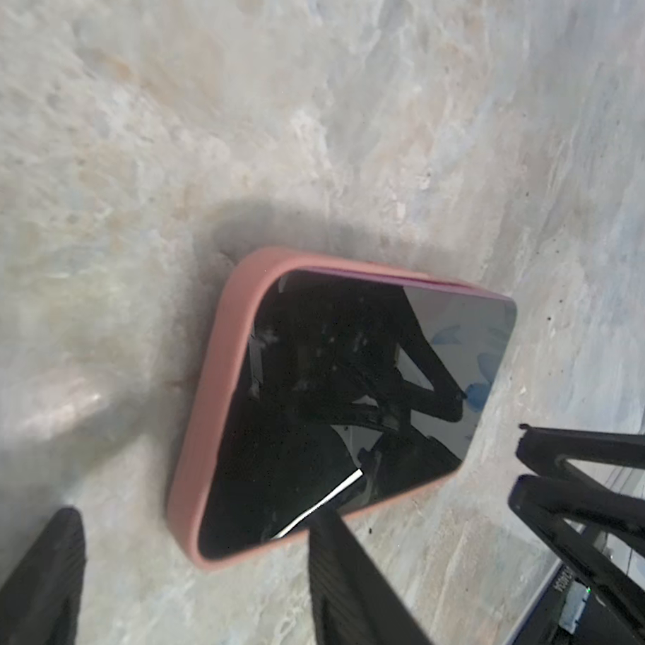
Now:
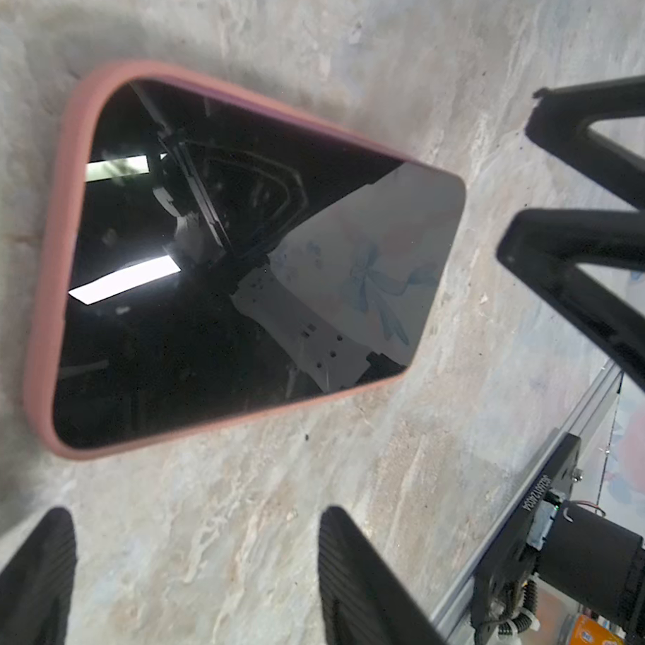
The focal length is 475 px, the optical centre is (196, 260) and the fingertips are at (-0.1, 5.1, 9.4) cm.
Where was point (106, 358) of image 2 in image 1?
[237, 483]
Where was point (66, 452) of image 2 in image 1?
[202, 563]
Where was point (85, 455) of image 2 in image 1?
[215, 564]
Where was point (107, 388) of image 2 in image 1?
[235, 507]
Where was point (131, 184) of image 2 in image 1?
[269, 347]
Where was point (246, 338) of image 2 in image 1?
[337, 456]
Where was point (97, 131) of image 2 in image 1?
[256, 315]
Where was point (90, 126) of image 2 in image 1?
[252, 312]
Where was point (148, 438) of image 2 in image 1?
[257, 545]
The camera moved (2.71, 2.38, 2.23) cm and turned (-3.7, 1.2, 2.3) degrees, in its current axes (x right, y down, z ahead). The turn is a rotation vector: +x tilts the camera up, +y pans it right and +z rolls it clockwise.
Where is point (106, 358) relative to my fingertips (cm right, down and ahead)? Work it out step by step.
In image 1: (237, 483)
Lens distortion: small
With the camera's turn undone = (237, 483) rotated by (3.7, -1.2, -2.3) degrees = (234, 445)
Disparity in x = 234 − 106 = 128 px
Pixels from centre = 234 − 196 = 38 px
Depth = (focal length × move right − pixels from centre × move ahead) / disparity = (475 × 2.71 − 38 × 2.23) / 128 = (1287.25 − 84.74) / 128 = 1202.51 / 128 = 9.4 cm
Right of the camera = (x − centre x) × depth / focal length = (106 − 196) × 9.4 / 475 = -1.8 cm
Down from the camera = (y − centre y) × depth / focal length = (358 − 260) × 9.4 / 475 = 1.9 cm
From the fingertips = (right, down, depth) − fingertips = (-1.8, 1.9, 9.4) − (-0.1, 5.1, 9.4) = (-1.7, -3.2, 0.0) cm
Is that point where the fingertips would close? no
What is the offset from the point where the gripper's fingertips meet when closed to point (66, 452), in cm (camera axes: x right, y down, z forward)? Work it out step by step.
In image 1: (202, 563)
Lens distortion: small
With the camera's turn undone = (202, 563) rotated by (3.7, -1.2, -2.3) degrees = (203, 521)
Disparity in x = 203 − 66 = 137 px
Pixels from centre = 203 − 196 = 7 px
Depth = (focal length × move right − pixels from centre × move ahead) / disparity = (475 × 2.71 − 7 × 2.23) / 137 = (1287.25 − 15.61) / 137 = 1271.64 / 137 = 9.3 cm
Right of the camera ≈ -2.5 cm
Down from the camera ≈ 3.5 cm
From the fingertips = (right, down, depth) − fingertips = (-2.5, 3.5, 9.3) − (-0.1, 5.1, 9.4) = (-2.4, -1.6, -0.1) cm
Is that point where the fingertips would close? maybe
